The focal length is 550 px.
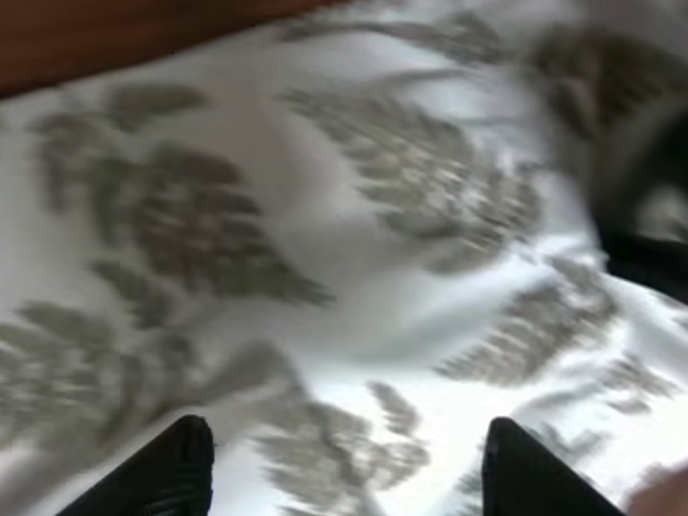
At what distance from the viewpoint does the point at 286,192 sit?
0.18m

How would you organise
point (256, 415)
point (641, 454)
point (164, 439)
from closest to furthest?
point (164, 439) < point (256, 415) < point (641, 454)

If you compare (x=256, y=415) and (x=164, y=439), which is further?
(x=256, y=415)

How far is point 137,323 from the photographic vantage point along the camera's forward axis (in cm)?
17.4

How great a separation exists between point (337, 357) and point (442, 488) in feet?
0.18

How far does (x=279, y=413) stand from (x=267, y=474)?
19 millimetres

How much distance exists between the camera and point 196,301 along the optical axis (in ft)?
0.58

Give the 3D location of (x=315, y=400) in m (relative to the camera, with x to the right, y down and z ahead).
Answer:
(-0.009, 0.045, 0.174)

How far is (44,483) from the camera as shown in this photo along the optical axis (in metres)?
0.16

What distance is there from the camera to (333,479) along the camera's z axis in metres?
0.17

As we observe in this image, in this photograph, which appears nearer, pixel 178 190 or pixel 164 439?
pixel 164 439

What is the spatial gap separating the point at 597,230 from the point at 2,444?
0.678ft

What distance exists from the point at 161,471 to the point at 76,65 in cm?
17.1

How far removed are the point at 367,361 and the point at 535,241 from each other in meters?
0.07

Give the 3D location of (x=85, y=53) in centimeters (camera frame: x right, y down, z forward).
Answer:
(-9.3, -7.4, 19.5)

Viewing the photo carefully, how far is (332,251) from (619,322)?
0.11 meters

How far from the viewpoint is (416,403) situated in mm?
180

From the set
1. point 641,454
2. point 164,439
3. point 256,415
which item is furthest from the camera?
point 641,454

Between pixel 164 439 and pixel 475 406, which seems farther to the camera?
pixel 475 406

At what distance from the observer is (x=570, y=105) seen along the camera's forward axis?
21.3 centimetres

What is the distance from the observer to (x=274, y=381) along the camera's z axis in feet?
0.57

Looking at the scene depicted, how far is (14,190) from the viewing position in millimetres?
173

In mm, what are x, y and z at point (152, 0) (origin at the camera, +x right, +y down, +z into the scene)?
(-70, -95, 199)
